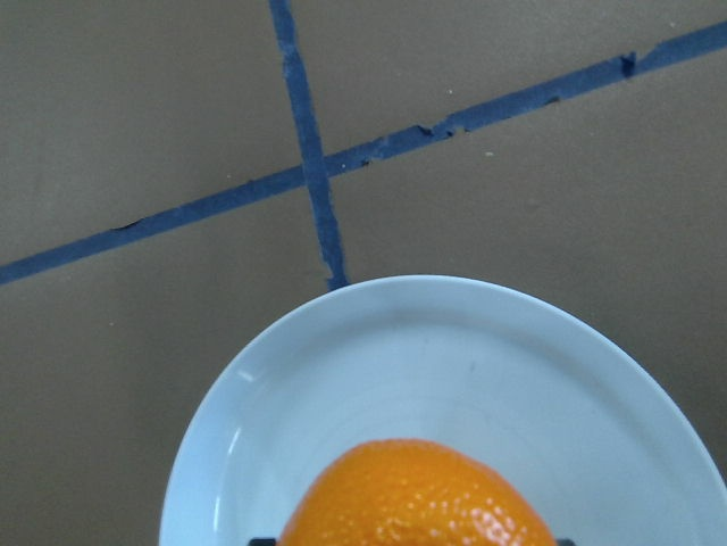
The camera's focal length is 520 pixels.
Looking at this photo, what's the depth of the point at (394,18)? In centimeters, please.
22.9 centimeters
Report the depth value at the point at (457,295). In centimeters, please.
18.6 centimeters
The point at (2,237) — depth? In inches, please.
10.8 inches
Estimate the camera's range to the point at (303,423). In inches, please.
8.1 inches
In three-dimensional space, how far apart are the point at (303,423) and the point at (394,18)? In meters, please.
0.175 meters
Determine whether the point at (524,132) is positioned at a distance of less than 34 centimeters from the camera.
yes
